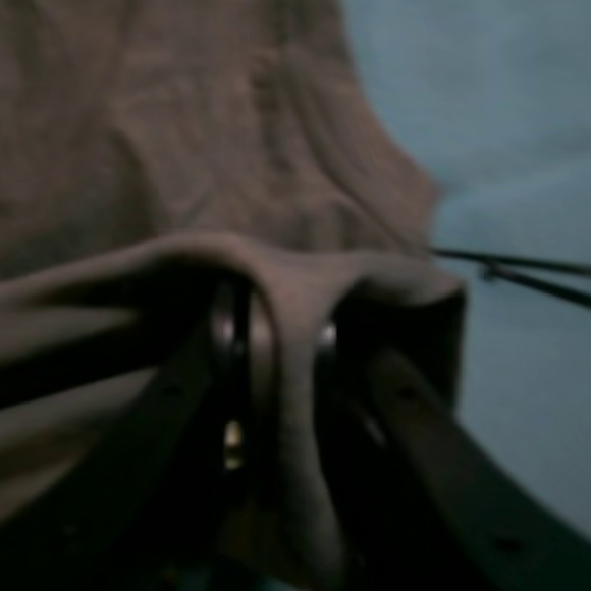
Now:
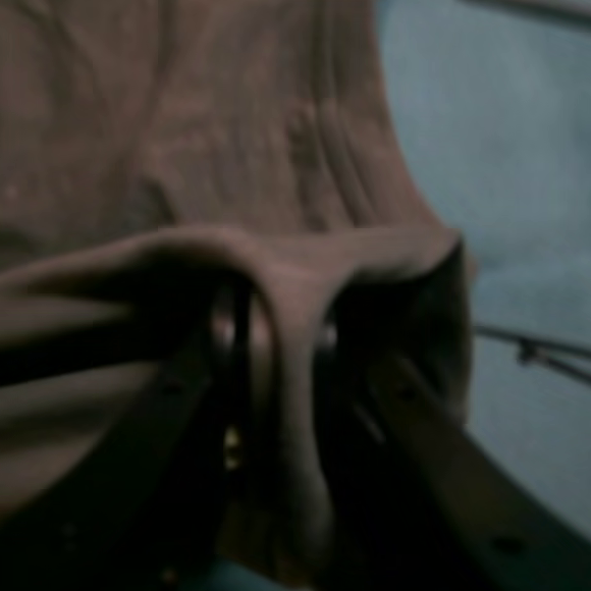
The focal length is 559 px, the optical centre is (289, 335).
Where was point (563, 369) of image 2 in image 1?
[530, 284]
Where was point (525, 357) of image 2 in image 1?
[489, 274]
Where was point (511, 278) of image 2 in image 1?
[477, 200]
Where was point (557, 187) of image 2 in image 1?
[520, 106]
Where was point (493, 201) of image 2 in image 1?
[456, 125]
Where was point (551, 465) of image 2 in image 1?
[527, 381]
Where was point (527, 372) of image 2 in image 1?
[493, 289]
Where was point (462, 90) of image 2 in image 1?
[420, 18]
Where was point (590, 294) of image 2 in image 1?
[558, 209]
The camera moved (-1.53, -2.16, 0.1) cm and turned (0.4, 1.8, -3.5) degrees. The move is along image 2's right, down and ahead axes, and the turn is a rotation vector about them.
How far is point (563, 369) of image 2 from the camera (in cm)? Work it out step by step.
Match in image 1: (530, 284)
Lens distortion: small
Corrected for the turn = (530, 284) rotated by (-0.4, -1.8, 3.5) degrees = (512, 303)
Parallax in y = 303 - 369 = -66 px
Pixels from centre = 303 - 335 = -32 px
Depth = (focal length * move down - pixels from centre * move ahead) / parallax = (559 * (-2.16) - (-32) * 0.1) / (-66) = (-1207.44 - (-3.2)) / (-66) = -1204.24 / (-66) = 18.2 cm
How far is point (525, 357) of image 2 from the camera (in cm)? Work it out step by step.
Match in image 1: (489, 274)
Lens distortion: small
Corrected for the turn = (489, 274) rotated by (-0.4, -1.8, 3.5) degrees = (472, 290)
Parallax in y = 290 - 357 = -67 px
Pixels from centre = 290 - 335 = -45 px
Depth = (focal length * move down - pixels from centre * move ahead) / parallax = (559 * (-2.16) - (-45) * 0.1) / (-67) = (-1207.44 - (-4.5)) / (-67) = -1202.94 / (-67) = 18.0 cm
